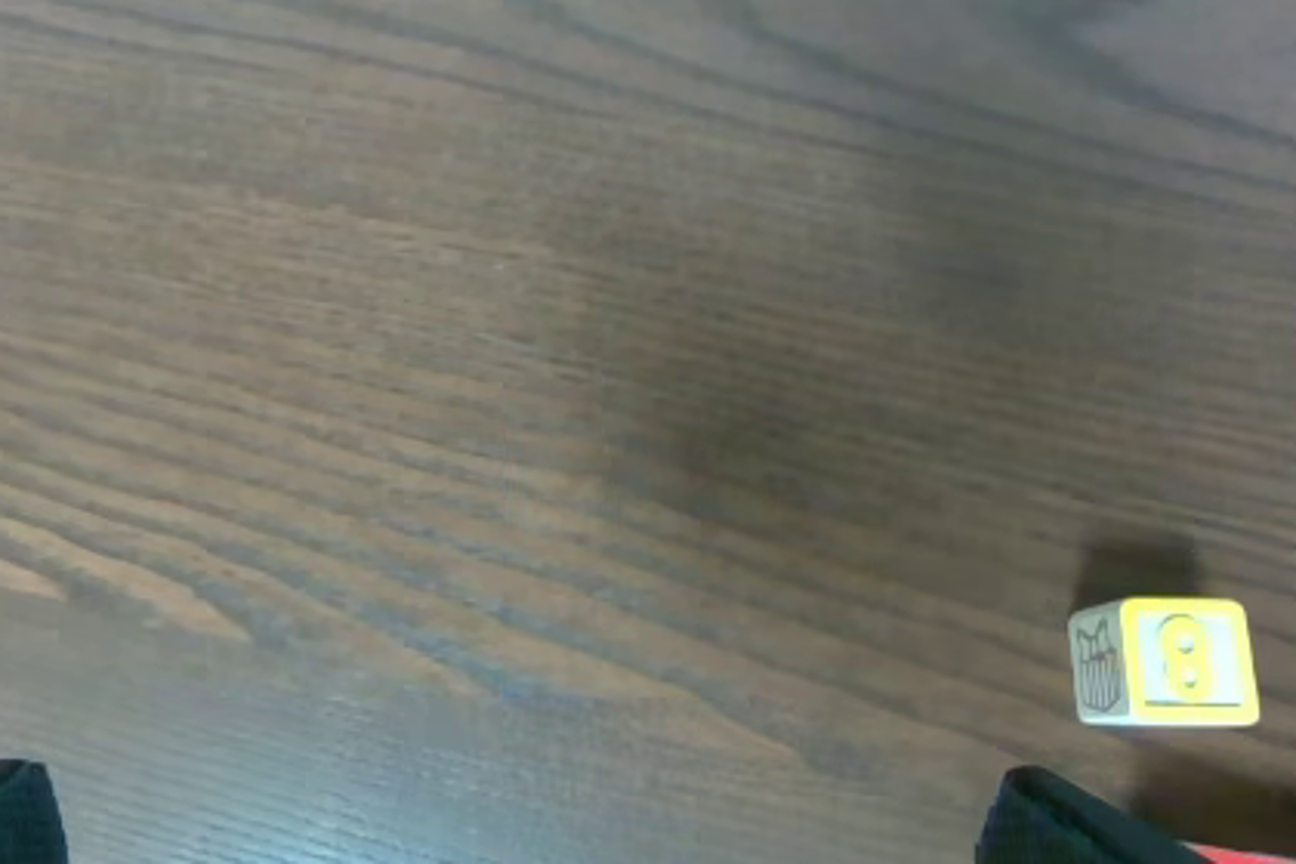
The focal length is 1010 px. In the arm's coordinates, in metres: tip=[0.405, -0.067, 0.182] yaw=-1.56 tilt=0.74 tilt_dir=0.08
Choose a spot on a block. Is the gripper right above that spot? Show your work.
Block: at (1164, 674)
Going straight down, the gripper lands at: (551, 779)
Offset right in the picture ~ 0.149 m
Offset up in the picture ~ 0.025 m
Picture right, in the arm's axes = (cos(yaw), sin(yaw)) = (cos(-1.56), sin(-1.56)) = (0.011, -1.000)
Picture up, in the arm's axes = (-sin(yaw), cos(yaw)) = (1.000, 0.011)
Move = offset right * picture right + offset up * picture up = 0.149 * (0.011, -1.000) + 0.025 * (1.000, 0.011) = (0.027, -0.149) m
Target = tip + move = (0.405, -0.067) + (0.027, -0.149) = (0.432, -0.216) m
Distance to move = sqrt(0.027**2 + (-0.149)**2) = 0.151 m
Lined up (within 0.02 m)? 0.151 >= 0.02, so no
